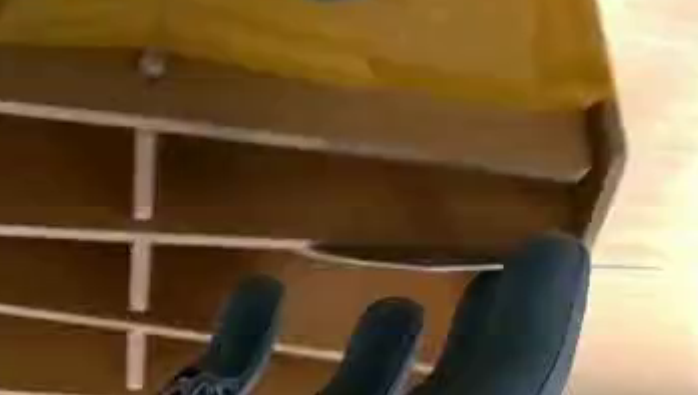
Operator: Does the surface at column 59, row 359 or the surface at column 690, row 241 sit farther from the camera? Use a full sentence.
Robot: Of the surface at column 59, row 359 and the surface at column 690, row 241, the more remote from the camera is the surface at column 690, row 241.
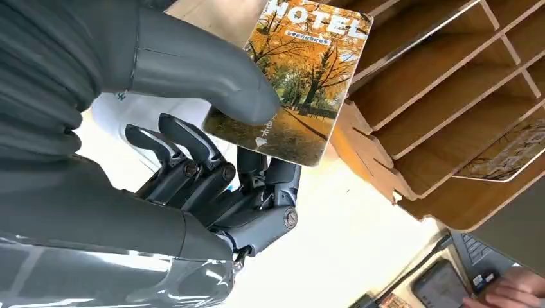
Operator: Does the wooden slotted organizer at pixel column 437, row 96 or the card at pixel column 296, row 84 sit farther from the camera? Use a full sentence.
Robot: Of the wooden slotted organizer at pixel column 437, row 96 and the card at pixel column 296, row 84, the more remote from the camera is the wooden slotted organizer.
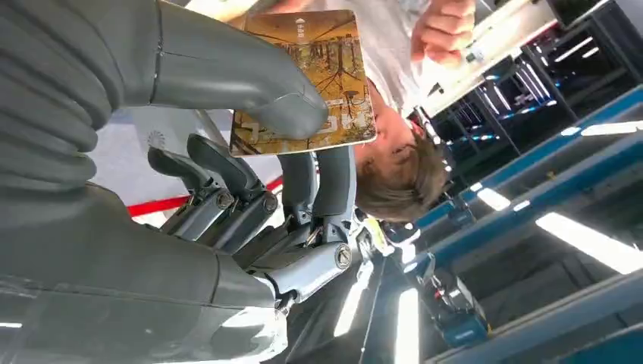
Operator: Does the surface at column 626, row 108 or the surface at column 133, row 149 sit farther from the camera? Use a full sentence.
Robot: Of the surface at column 626, row 108 and the surface at column 133, row 149, the more remote from the camera is the surface at column 626, row 108.
